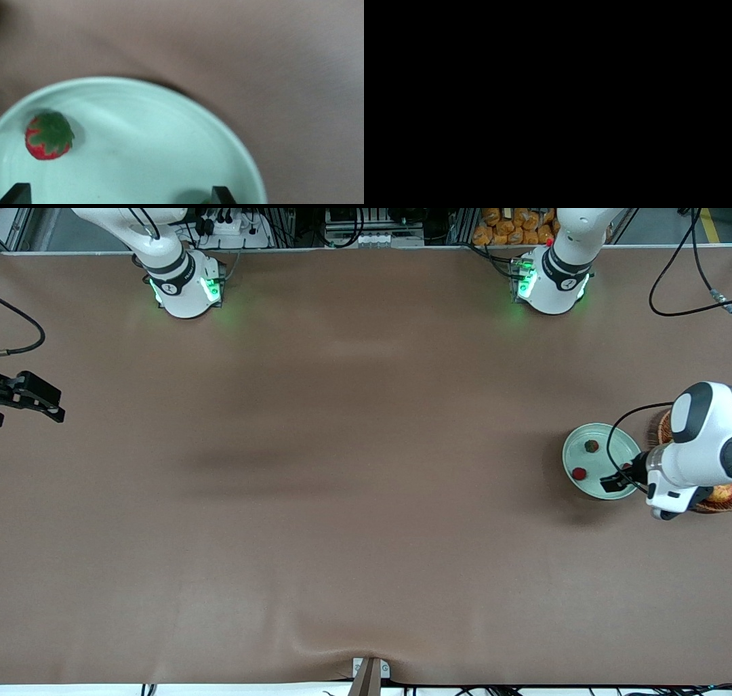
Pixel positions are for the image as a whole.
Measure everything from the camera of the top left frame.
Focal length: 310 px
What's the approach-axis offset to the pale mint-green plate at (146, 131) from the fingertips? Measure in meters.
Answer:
0.047 meters.
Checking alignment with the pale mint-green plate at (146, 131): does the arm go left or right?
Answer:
Right.
